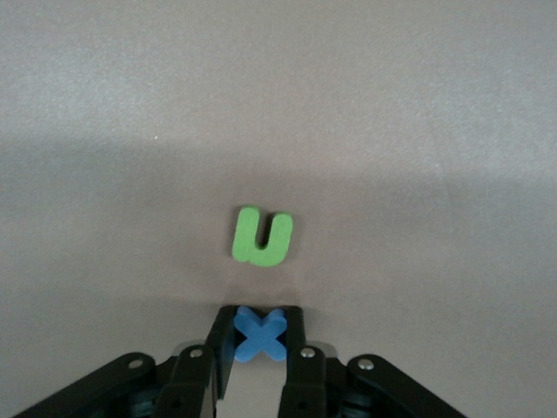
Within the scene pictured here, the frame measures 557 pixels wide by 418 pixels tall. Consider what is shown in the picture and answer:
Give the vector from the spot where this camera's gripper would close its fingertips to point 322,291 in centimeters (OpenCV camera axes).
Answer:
(2.9, -2.6, -0.9)

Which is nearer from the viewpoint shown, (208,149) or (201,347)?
(201,347)

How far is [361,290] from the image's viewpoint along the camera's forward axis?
0.155 meters

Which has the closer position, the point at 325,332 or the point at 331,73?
the point at 331,73

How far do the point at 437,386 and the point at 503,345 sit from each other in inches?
1.46

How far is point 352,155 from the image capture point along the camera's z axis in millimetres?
144

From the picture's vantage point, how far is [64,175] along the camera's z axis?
146 millimetres

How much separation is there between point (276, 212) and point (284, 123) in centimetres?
3.8

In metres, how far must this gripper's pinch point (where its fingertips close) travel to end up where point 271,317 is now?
0.021

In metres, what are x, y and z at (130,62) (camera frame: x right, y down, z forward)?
(-0.062, -0.062, 0.138)

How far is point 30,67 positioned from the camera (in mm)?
139

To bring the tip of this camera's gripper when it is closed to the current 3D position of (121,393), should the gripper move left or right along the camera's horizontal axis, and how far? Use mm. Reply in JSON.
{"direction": "left", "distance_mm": 37}

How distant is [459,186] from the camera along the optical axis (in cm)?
14.6

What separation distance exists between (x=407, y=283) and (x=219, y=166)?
10.0 cm

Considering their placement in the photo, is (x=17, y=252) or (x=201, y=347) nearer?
(x=201, y=347)

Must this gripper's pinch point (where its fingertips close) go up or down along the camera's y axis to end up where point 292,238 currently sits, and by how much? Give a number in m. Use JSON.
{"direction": "up", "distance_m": 0.051}

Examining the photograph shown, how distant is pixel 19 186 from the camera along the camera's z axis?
147mm

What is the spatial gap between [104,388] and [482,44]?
18.3cm

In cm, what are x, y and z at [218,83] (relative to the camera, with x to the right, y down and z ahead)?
(-2.6, -5.4, 13.9)

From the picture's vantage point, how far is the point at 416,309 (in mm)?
156

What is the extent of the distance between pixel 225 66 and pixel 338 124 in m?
0.053

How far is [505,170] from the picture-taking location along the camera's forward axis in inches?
5.71

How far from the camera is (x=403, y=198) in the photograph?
0.147 m

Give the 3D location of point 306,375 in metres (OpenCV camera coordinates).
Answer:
(0.008, 0.050, 0.103)

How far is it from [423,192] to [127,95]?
133 mm
